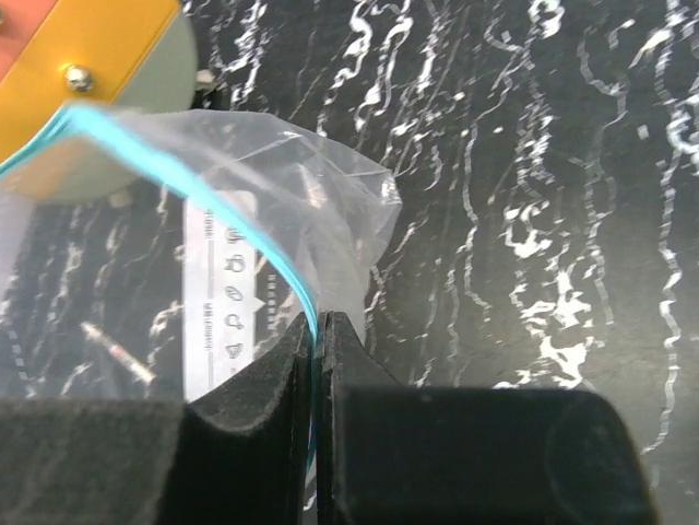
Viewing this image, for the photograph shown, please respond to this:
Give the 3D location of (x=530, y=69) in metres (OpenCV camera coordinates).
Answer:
(0.148, -0.158, 0.390)

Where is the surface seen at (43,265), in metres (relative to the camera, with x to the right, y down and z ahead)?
(-0.357, 0.003, 0.543)

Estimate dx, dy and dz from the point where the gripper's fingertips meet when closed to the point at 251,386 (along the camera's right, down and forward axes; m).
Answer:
(-0.008, 0.004, -0.064)

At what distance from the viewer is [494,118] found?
1.279ft

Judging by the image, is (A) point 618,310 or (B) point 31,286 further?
(B) point 31,286

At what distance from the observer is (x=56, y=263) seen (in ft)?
1.755

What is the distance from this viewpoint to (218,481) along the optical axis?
0.158ft

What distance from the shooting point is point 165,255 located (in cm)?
47.8

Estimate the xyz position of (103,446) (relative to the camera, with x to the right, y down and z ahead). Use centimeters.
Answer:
(-1.6, 1.2, 3.1)

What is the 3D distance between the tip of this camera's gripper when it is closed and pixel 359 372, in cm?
5.6

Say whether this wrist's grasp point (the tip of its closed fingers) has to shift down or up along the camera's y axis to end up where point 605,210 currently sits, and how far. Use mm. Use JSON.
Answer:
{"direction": "up", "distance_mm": 56}

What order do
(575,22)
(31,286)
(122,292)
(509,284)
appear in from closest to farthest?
1. (509,284)
2. (575,22)
3. (122,292)
4. (31,286)

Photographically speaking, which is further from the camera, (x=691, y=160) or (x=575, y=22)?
(x=575, y=22)

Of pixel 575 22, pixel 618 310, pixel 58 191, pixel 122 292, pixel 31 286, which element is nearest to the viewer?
pixel 618 310

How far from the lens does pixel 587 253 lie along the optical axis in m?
0.337

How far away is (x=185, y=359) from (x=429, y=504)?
0.440m

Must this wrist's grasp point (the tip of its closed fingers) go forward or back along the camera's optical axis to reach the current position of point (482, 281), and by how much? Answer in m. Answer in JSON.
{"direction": "forward", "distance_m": 0.209}

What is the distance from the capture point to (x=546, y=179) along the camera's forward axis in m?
0.361

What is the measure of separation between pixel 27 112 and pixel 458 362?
0.389 m

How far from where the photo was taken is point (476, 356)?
0.345 meters

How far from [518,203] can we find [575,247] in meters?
0.053

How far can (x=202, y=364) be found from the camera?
1.398 feet

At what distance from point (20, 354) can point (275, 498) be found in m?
0.574

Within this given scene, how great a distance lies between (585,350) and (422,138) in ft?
0.695

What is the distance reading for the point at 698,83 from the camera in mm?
341

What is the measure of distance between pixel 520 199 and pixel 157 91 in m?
0.342

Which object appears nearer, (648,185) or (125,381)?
(648,185)
